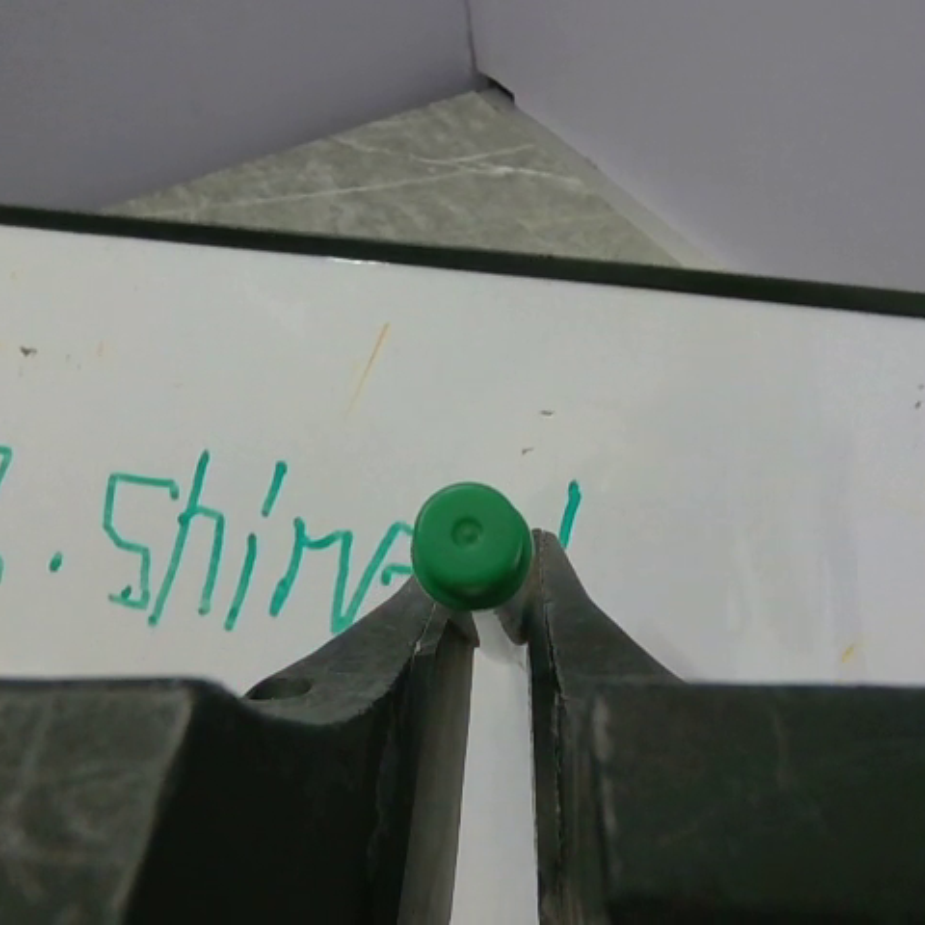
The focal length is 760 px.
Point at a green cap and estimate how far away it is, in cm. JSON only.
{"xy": [469, 534], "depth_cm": 9.8}
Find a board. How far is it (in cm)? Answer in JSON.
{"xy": [182, 434], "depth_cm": 20.8}
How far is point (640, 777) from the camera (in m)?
0.032
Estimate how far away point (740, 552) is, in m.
0.179
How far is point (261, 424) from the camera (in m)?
0.204
